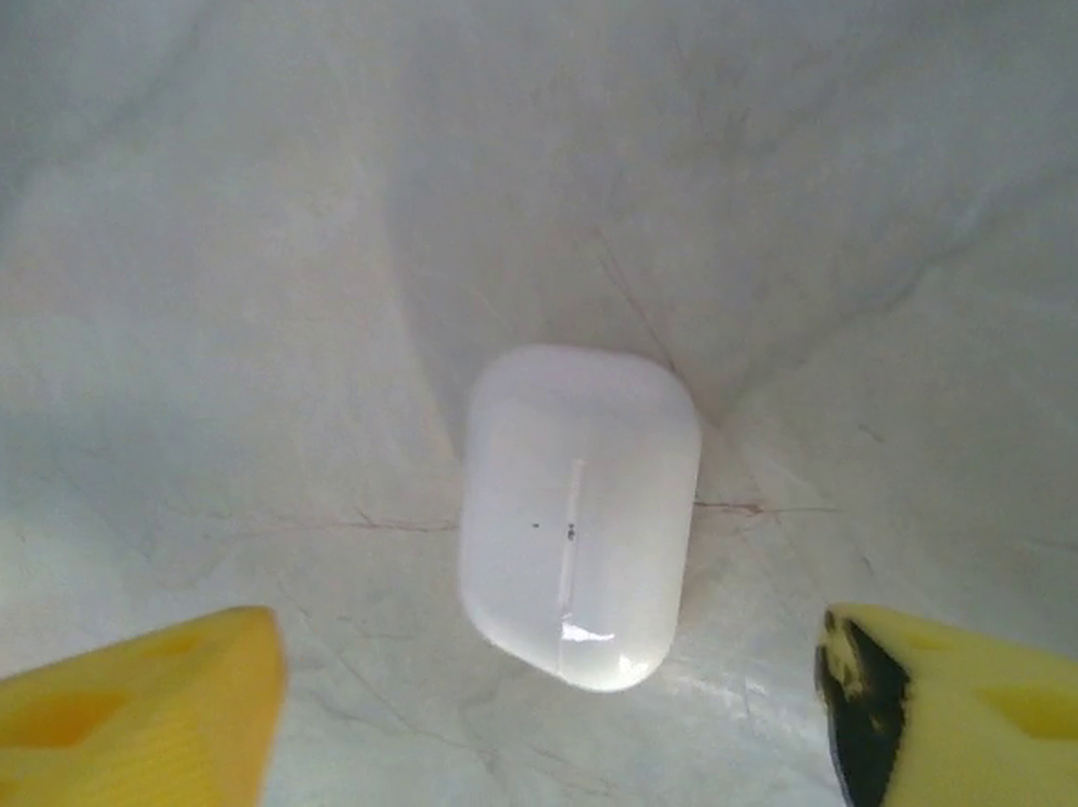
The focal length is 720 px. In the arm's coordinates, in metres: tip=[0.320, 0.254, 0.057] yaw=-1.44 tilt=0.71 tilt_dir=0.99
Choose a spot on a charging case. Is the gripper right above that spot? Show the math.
Charging case: pixel (585, 436)
Going straight down, the gripper lands at: (659, 573)
Offset right in the picture ~ -0.012 m
Offset up in the picture ~ 0.024 m
Picture right, in the arm's axes = (cos(yaw), sin(yaw)) = (cos(-1.44), sin(-1.44)) = (0.130, -0.991)
Picture up, in the arm's axes = (-sin(yaw), cos(yaw)) = (0.991, 0.130)
Move = offset right * picture right + offset up * picture up = -0.012 * (0.130, -0.991) + 0.024 * (0.991, 0.130) = (0.022, 0.015) m
Goal = tip + move = (0.320, 0.254) + (0.022, 0.015) = (0.342, 0.269) m
Length of the move = sqrt(0.022**2 + 0.015**2) = 0.027 m
Lined up (within 0.02 m)? 0.027 >= 0.02, so no
